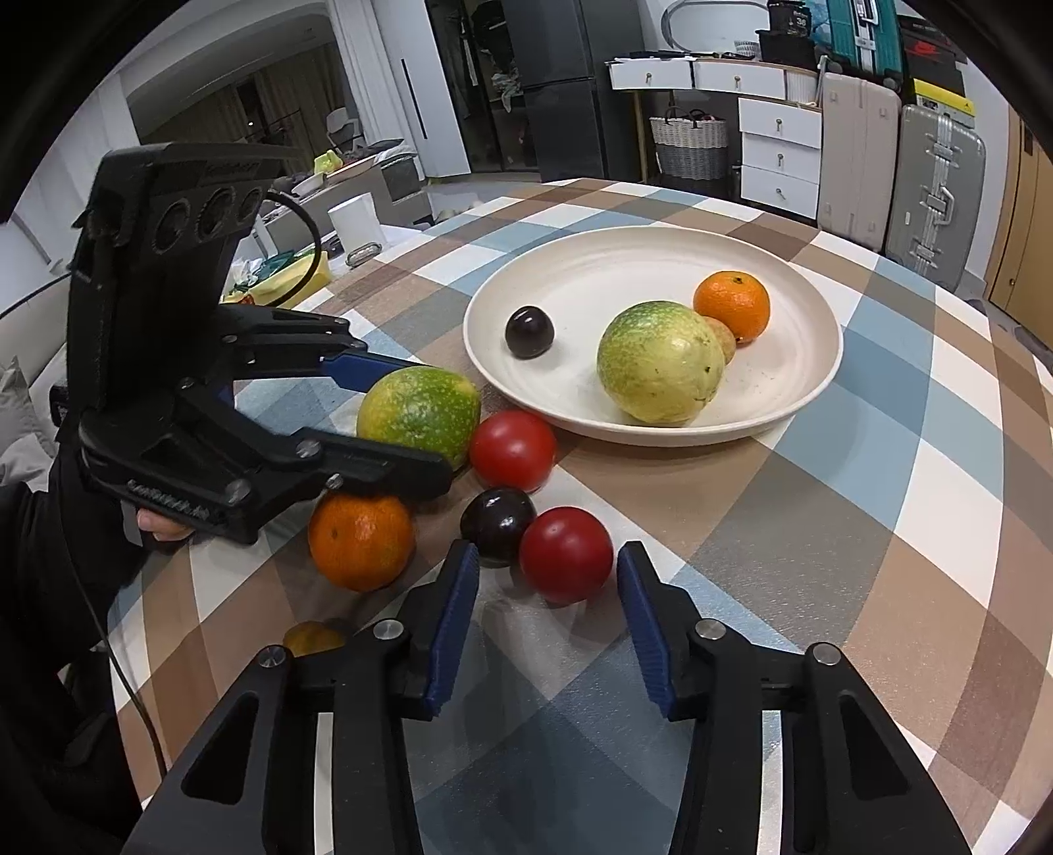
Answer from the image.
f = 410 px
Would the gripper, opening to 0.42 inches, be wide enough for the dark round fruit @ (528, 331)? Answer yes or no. no
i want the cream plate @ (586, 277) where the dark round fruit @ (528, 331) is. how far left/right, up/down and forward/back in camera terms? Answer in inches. 1.4 inches left, 2.3 inches down, 2.4 inches back
